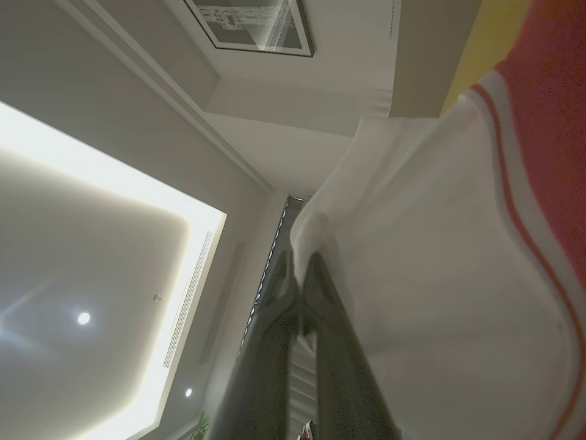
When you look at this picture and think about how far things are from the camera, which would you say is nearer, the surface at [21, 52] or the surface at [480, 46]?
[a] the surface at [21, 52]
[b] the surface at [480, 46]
b
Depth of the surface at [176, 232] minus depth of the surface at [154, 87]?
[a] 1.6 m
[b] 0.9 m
b
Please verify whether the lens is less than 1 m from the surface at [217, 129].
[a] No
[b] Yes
a
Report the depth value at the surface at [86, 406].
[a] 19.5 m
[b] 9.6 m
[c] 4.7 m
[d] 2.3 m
d
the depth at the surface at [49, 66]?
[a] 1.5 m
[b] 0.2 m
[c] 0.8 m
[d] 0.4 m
a
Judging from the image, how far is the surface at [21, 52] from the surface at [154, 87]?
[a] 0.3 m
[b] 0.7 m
b
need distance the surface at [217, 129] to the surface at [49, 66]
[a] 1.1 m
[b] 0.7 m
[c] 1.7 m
a
